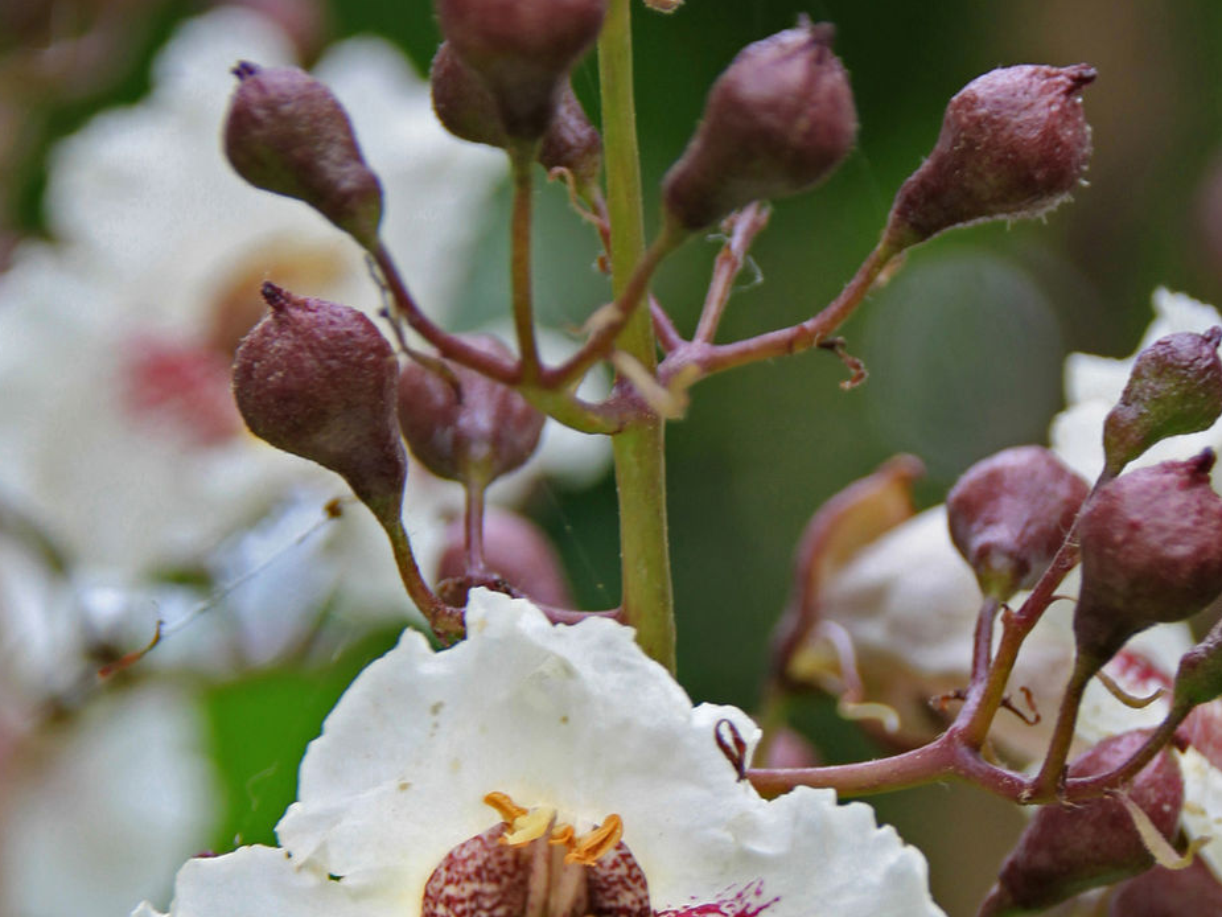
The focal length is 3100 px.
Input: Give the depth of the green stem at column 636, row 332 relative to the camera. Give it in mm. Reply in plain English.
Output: The z-distance from the camera to the green stem at column 636, row 332 is 156 mm.
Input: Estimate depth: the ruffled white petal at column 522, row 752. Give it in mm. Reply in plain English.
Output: The distance from the camera to the ruffled white petal at column 522, row 752 is 156 mm.
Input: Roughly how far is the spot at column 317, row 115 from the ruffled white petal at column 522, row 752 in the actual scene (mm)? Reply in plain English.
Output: The direct distance between the spot at column 317, row 115 and the ruffled white petal at column 522, row 752 works out to 33 mm.
